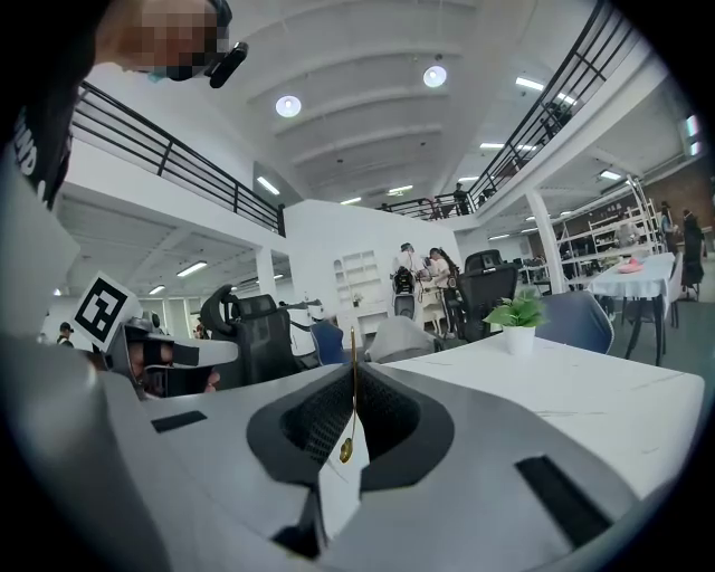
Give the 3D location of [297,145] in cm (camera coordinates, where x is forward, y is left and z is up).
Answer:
(432.3, 181.3, 436.3)

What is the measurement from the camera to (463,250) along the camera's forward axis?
4650 mm

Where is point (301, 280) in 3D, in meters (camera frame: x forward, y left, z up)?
(4.327, 1.421, 0.041)

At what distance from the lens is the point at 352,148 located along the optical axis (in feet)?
15.80

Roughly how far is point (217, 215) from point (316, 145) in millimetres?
4063

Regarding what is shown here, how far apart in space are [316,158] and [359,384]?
6556 millimetres

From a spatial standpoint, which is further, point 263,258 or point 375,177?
point 375,177

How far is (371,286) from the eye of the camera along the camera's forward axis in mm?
4278

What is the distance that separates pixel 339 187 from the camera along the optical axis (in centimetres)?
588.7

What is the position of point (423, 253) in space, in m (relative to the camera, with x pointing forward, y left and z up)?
(4.322, -1.879, 0.801)

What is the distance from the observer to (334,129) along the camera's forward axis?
4.09 metres

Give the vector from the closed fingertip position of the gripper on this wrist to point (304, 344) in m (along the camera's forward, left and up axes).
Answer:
(3.158, 1.029, -1.230)

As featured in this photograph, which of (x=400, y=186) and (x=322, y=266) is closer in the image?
(x=322, y=266)

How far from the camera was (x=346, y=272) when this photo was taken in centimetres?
435.0

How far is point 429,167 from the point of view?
5.44 metres

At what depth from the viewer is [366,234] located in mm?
4465

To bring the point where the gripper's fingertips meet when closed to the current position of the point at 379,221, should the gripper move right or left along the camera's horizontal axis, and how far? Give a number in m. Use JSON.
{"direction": "right", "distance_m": 0.697}

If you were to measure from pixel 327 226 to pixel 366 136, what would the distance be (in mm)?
3438

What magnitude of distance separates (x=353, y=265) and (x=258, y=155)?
417.0 centimetres

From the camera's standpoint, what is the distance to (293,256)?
14.543ft

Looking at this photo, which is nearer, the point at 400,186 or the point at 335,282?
the point at 335,282

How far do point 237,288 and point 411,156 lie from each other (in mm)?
7959

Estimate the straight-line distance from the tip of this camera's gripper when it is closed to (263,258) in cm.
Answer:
410.5

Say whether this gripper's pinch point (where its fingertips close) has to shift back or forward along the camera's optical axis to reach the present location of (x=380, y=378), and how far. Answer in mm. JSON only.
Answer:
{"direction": "back", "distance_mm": 22}

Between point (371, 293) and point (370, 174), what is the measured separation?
4652 millimetres
